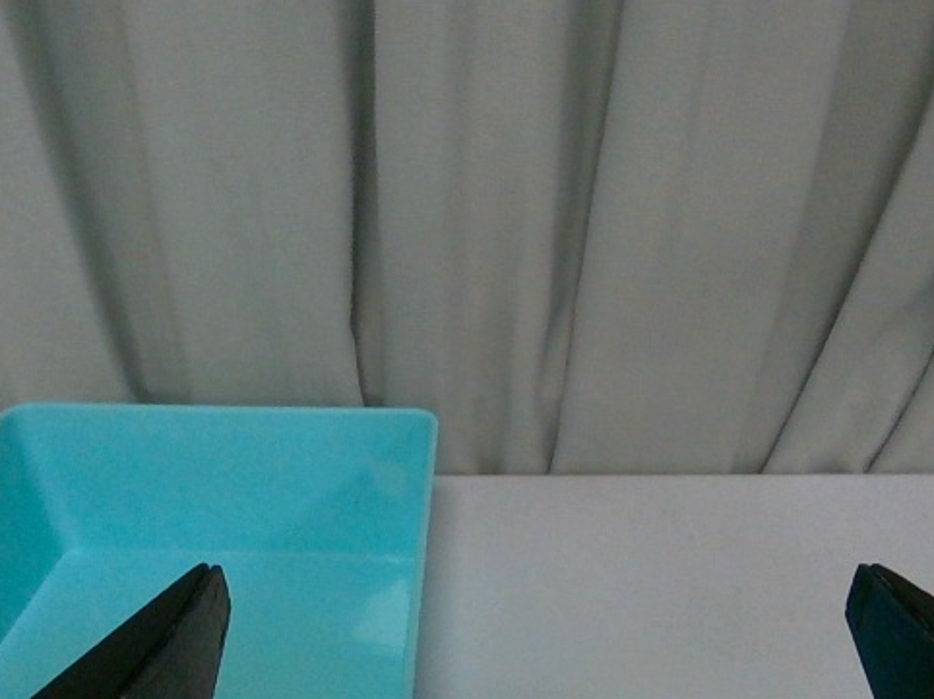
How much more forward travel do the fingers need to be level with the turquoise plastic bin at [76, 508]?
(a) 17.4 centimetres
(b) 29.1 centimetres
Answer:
b
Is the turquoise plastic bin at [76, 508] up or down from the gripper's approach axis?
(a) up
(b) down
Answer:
b
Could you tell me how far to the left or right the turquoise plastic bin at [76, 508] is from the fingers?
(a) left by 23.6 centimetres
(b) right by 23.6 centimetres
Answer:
a
